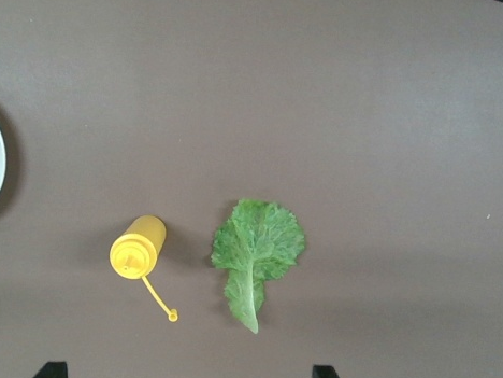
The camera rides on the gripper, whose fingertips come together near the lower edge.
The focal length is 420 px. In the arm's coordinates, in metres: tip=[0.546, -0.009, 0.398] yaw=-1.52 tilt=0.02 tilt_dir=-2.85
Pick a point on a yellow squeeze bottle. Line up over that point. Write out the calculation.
Yellow squeeze bottle: at (135, 250)
Spot straight below the gripper: (208, 225)
Error right in the picture: about -0.069 m
Error up in the picture: about -0.001 m
Picture right, in the arm's axes = (cos(yaw), sin(yaw)) = (cos(-1.52), sin(-1.52)) = (0.051, -0.999)
Picture up, in the arm's axes = (-sin(yaw), cos(yaw)) = (0.999, 0.051)
Move = error right * picture right + error up * picture up = -0.069 * (0.051, -0.999) + (-0.001) * (0.999, 0.051) = (-0.005, 0.069) m
Target = tip + move = (0.546, -0.009) + (-0.005, 0.069) = (0.541, 0.060) m
Length of the move = sqrt((-0.005)^2 + 0.069^2) = 0.069 m
Lined up before moving (within 0.02 m)? 0.069 >= 0.02, so no
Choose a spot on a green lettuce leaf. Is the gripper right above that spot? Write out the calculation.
Green lettuce leaf: at (259, 242)
Spot straight below the gripper: (208, 225)
Error right in the picture: about 0.067 m
Error up in the picture: about -0.021 m
Picture right, in the arm's axes = (cos(yaw), sin(yaw)) = (cos(-1.52), sin(-1.52)) = (0.051, -0.999)
Picture up, in the arm's axes = (-sin(yaw), cos(yaw)) = (0.999, 0.051)
Move = error right * picture right + error up * picture up = 0.067 * (0.051, -0.999) + (-0.021) * (0.999, 0.051) = (-0.018, -0.068) m
Target = tip + move = (0.546, -0.009) + (-0.018, -0.068) = (0.528, -0.077) m
Length of the move = sqrt((-0.018)^2 + (-0.068)^2) = 0.070 m
Lined up (within 0.02 m)? 0.070 >= 0.02, so no
